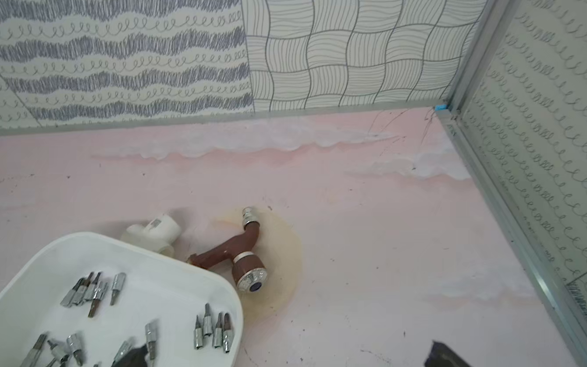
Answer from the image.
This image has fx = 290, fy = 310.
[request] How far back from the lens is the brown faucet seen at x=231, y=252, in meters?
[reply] 0.356
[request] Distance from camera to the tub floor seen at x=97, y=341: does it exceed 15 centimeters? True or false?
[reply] true
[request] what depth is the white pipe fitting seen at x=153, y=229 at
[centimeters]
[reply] 35.9
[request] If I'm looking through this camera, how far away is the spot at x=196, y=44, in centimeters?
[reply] 47.6
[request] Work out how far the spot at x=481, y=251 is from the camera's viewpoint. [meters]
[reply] 0.386
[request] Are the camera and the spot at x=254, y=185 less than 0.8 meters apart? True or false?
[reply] true
